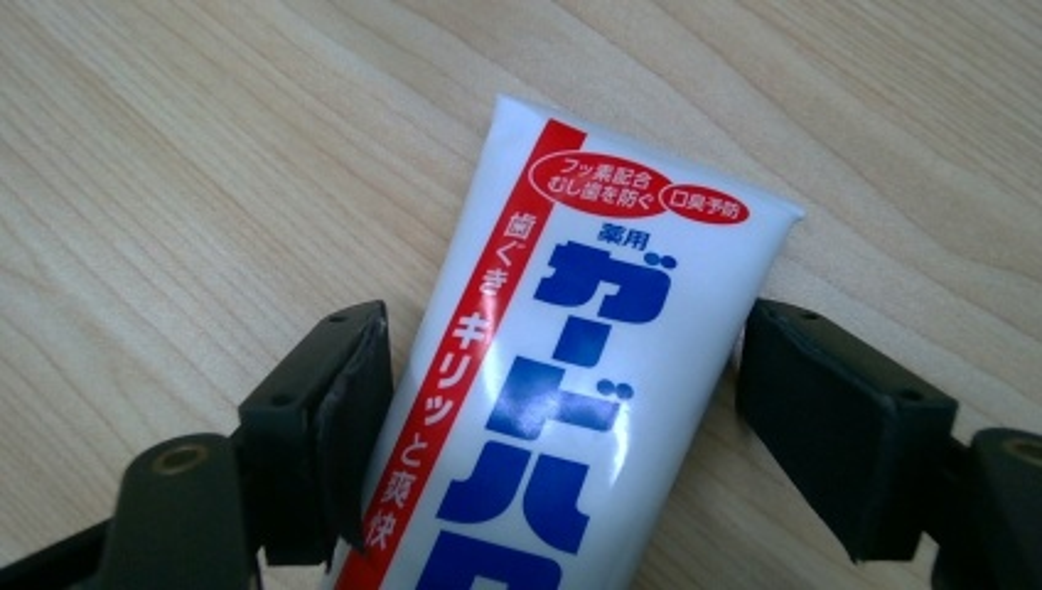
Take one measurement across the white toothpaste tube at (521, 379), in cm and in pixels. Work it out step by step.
True span: about 4.6 cm
Edges: (417, 342), (690, 441)
Apparent span = sqrt((690 - 417)^2 + (441 - 342)^2) = 290 px
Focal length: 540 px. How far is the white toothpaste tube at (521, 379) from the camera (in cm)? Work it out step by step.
Distance from the camera = focal length * true span / apparent span = 540 * 4.6 / 290 = 8.6 cm
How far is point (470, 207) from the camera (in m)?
0.098
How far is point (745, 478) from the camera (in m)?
0.103
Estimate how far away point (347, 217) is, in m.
0.110
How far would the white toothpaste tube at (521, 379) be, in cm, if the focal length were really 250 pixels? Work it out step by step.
Distance from the camera = focal length * true span / apparent span = 250 * 4.6 / 290 = 4.0 cm
